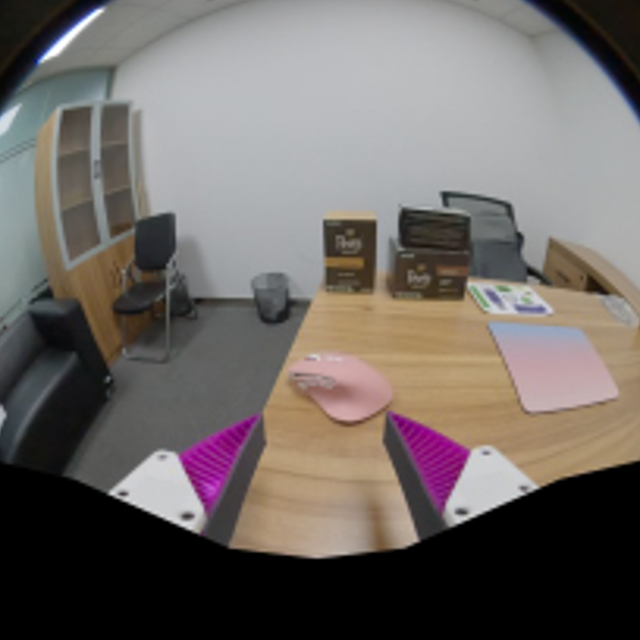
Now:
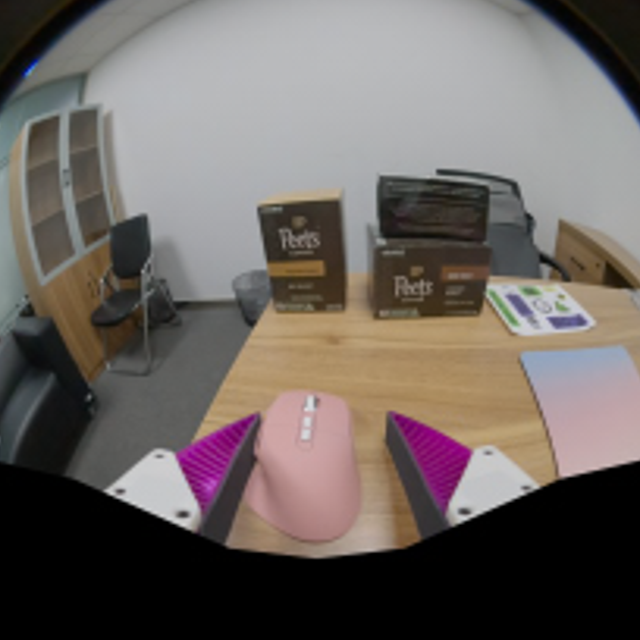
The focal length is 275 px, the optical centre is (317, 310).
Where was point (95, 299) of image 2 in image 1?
[117, 288]
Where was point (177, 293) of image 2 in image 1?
[195, 289]
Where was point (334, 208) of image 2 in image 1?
[372, 225]
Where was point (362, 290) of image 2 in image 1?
[384, 281]
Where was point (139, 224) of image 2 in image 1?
[166, 221]
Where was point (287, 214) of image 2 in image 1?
[342, 227]
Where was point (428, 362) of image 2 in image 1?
[427, 322]
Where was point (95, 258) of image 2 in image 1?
[120, 250]
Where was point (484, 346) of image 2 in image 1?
[464, 317]
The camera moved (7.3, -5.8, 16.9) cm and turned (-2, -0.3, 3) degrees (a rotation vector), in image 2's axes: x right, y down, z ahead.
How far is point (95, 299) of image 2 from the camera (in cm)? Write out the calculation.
Match in image 1: (117, 288)
Lens distortion: too large to triangulate
Depth ≈ 136.5 cm
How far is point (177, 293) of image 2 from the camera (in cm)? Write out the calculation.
Match in image 1: (195, 289)
Lens distortion: too large to triangulate
Depth ≈ 190.8 cm
